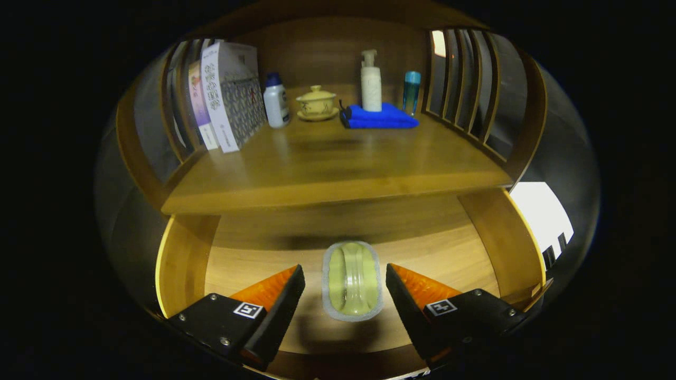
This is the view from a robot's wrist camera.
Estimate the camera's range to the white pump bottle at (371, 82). The white pump bottle at (371, 82) sits 10.9in from the camera.
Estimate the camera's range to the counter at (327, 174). The counter at (327, 174) sits 7.3in from the camera.
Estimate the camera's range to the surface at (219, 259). The surface at (219, 259) sits 8.4in from the camera.
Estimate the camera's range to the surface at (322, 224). The surface at (322, 224) sits 10.9in from the camera.
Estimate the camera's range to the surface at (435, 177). The surface at (435, 177) sits 7.1in from the camera.
